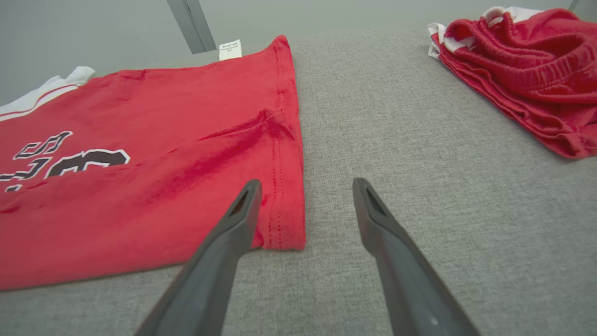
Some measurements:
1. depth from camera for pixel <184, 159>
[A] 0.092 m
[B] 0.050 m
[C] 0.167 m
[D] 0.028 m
C
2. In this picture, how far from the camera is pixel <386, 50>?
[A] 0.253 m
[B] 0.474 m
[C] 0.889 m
A
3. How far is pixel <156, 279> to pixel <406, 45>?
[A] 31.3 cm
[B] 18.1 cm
A
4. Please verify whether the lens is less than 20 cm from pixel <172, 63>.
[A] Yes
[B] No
B
